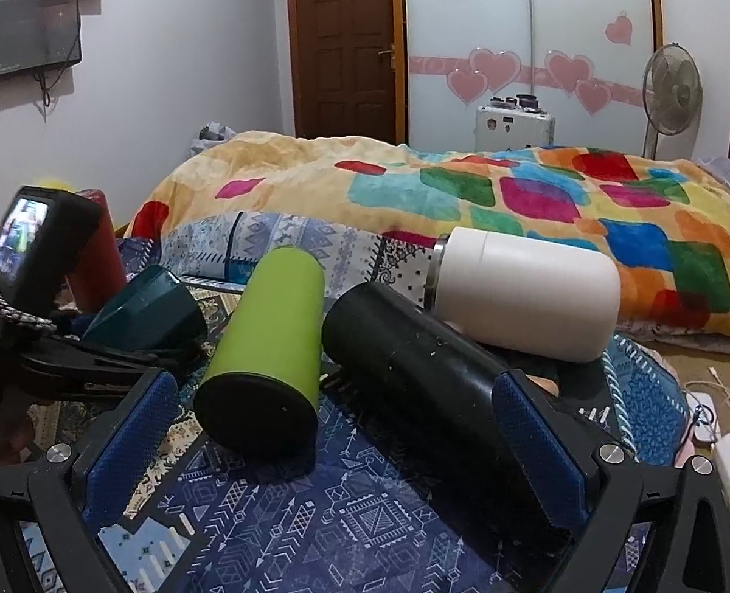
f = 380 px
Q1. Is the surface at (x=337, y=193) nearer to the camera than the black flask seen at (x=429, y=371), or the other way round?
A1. The black flask seen at (x=429, y=371).

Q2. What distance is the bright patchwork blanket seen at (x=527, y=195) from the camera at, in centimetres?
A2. 65.5 centimetres.

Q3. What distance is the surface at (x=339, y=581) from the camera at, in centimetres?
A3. 13.2 centimetres.

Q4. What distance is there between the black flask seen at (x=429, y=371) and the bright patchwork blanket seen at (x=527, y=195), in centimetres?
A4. 59.8 centimetres.

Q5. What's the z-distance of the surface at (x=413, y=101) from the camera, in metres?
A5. 1.856 metres.

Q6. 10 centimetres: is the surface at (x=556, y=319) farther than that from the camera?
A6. Yes.

